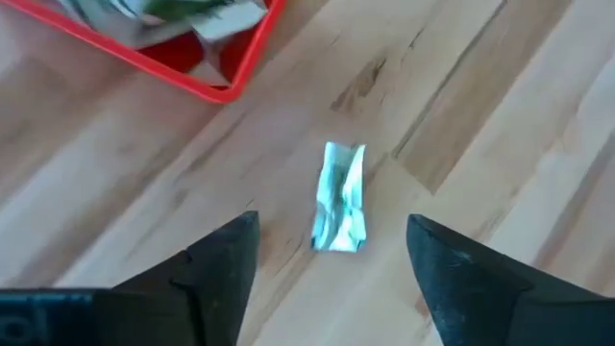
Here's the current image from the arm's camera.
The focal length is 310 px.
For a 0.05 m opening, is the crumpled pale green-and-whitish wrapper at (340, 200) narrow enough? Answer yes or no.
Yes

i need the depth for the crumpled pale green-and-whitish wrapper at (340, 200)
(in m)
0.185 m

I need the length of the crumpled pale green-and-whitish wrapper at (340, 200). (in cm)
6.3 cm

